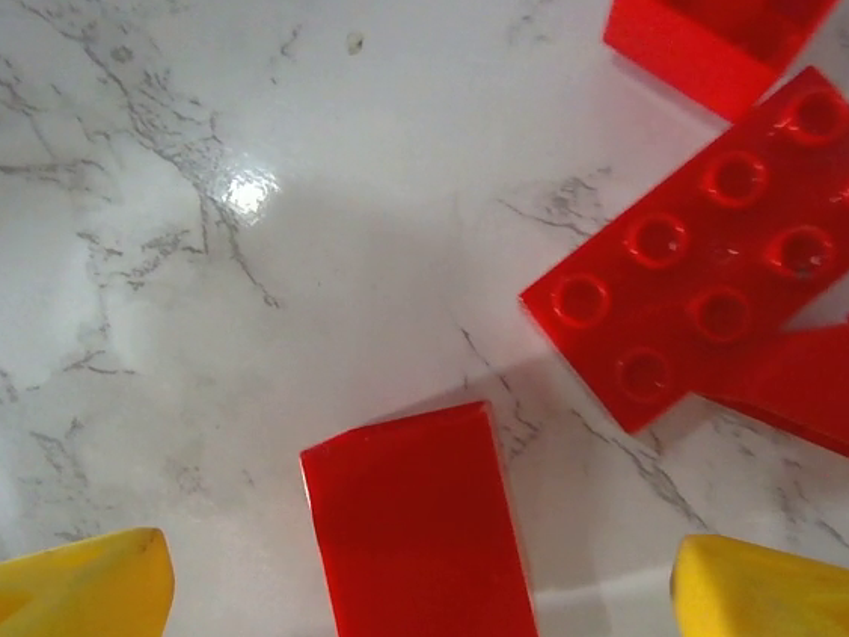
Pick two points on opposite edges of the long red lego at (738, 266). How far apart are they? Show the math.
True size ≈ 3.0 cm
Opposite edges: (669, 178), (783, 323)
Apparent size = sqrt((783 - 669)^2 + (323 - 178)^2) = 184 px
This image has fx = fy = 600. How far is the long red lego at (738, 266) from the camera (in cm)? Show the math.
Distance from the camera = focal length * true size / apparent size = 600 * 3.0 / 184 = 9.8 cm
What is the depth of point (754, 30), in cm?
9.8
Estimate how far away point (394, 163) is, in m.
0.129
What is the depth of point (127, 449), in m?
0.136
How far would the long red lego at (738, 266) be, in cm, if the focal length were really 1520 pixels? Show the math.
Distance from the camera = focal length * true size / apparent size = 1520 * 3.0 / 184 = 24.8 cm
